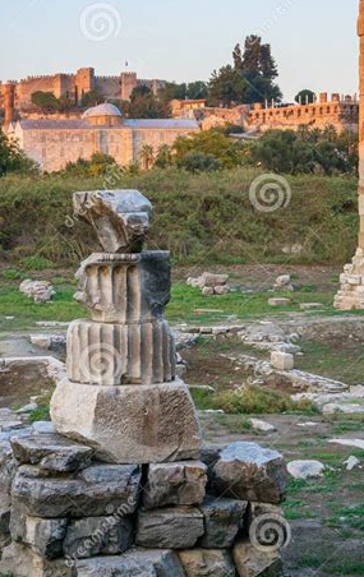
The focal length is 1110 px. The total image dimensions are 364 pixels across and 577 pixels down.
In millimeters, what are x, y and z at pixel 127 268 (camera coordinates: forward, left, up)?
(7466, 370, 133)

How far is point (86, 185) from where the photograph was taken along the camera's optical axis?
3536 cm

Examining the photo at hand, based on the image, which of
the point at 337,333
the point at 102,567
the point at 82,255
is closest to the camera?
the point at 102,567

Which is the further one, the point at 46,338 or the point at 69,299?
the point at 69,299

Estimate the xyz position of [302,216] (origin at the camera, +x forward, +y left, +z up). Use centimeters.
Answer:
(3493, -379, 228)

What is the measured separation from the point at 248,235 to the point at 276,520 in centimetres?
2627

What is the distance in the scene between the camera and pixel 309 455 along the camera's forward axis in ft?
36.4

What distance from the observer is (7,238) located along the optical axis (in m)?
31.6

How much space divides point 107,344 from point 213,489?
1.20m

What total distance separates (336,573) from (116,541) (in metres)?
1.58

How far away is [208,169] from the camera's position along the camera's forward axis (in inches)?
1910

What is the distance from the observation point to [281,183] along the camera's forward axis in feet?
119

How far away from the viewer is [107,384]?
731 cm

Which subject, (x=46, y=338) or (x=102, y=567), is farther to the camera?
(x=46, y=338)

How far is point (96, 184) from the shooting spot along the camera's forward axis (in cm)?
3677

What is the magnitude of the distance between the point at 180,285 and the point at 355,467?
16936 mm

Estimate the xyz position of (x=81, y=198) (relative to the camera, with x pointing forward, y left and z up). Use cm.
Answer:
(762, 69, 62)

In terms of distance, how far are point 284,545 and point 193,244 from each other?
24.6 m

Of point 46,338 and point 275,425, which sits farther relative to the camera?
point 46,338

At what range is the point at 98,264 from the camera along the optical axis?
7.46 m

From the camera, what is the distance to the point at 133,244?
7.44 metres

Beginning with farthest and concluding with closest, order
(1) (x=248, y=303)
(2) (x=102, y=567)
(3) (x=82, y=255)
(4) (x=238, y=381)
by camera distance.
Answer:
(3) (x=82, y=255)
(1) (x=248, y=303)
(4) (x=238, y=381)
(2) (x=102, y=567)

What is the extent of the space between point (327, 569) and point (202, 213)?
27.5 m
